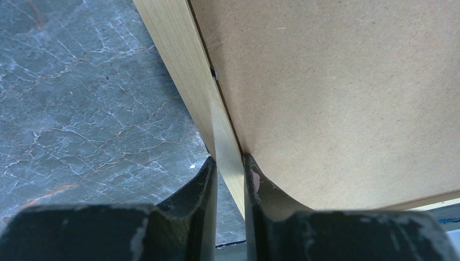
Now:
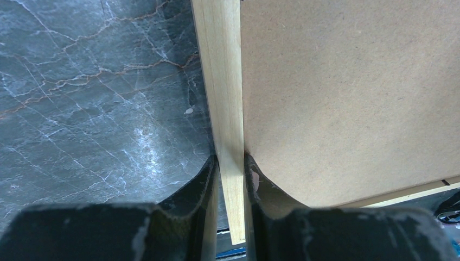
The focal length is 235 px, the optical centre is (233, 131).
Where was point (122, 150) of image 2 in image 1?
[151, 194]
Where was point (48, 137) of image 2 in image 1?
[102, 192]
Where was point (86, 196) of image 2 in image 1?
hidden
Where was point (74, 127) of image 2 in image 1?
[116, 185]
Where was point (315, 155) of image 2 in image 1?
[317, 180]
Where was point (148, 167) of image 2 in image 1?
hidden
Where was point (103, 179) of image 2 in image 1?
hidden
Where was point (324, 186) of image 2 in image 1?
[339, 201]
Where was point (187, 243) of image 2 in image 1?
on the gripper
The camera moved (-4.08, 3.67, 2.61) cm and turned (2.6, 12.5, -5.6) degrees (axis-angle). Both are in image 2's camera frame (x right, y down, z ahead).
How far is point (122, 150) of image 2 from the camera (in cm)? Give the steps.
In image 1: (151, 194)
Lens distortion: small
Without the rotation = (151, 194) rotated by (-2.6, -12.5, 5.6) degrees = (79, 201)
Shift in y = 201 - 150 = 51 px
Pixels from centre = 201 - 131 = 70 px
Depth = (focal length * move down - pixels from centre * move ahead) / shift = (235 * 3.67 - 70 * 2.61) / 51 = (862.45 - 182.7) / 51 = 679.75 / 51 = 13.3 cm
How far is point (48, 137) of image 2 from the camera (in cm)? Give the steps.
In image 1: (102, 192)
Lens distortion: small
Without the rotation = (102, 192) rotated by (-2.6, -12.5, 5.6) degrees = (14, 197)
Shift in y = 197 - 137 = 60 px
Pixels from centre = 197 - 131 = 66 px
Depth = (focal length * move down - pixels from centre * move ahead) / shift = (235 * 3.67 - 66 * 2.61) / 60 = (862.45 - 172.26) / 60 = 690.19 / 60 = 11.5 cm
